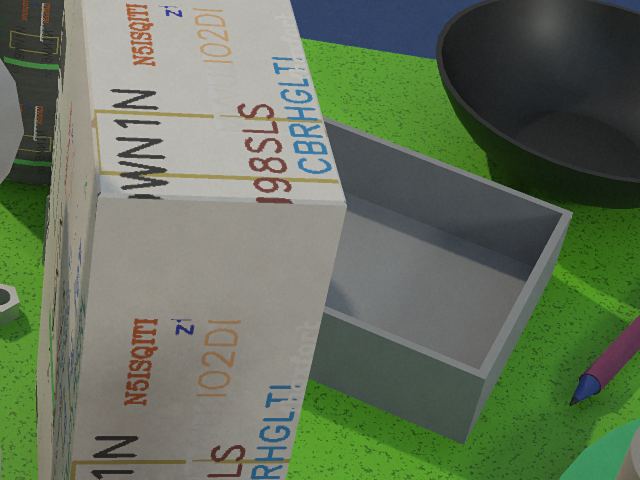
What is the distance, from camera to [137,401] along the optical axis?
400mm

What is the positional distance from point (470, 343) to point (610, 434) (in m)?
0.08

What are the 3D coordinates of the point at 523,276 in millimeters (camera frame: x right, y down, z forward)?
(92, 17, 701)

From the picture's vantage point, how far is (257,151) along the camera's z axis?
37.9cm

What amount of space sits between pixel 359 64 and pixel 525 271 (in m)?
0.18

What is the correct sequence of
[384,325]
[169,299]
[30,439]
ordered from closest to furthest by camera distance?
[169,299], [30,439], [384,325]

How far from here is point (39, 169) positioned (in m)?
0.69

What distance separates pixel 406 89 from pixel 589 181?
0.476ft

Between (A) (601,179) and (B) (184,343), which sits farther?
(A) (601,179)

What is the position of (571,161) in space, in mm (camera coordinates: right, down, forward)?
(127, -40, 779)

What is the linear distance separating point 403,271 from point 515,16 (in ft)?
0.64

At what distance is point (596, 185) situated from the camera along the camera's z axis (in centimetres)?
70.3

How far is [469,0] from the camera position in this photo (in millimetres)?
2689

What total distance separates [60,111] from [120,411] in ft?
0.43

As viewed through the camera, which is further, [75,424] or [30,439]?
[30,439]

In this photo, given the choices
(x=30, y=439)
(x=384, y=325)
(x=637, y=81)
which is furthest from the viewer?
(x=637, y=81)

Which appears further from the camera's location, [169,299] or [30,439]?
[30,439]

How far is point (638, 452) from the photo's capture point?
0.29m

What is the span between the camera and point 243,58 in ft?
1.35

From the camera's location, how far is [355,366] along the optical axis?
616 millimetres

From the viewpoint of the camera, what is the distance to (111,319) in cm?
38.0

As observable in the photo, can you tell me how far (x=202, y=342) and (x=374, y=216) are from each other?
334 millimetres

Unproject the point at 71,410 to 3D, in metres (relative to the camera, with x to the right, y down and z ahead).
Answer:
(-0.067, 0.046, 0.416)
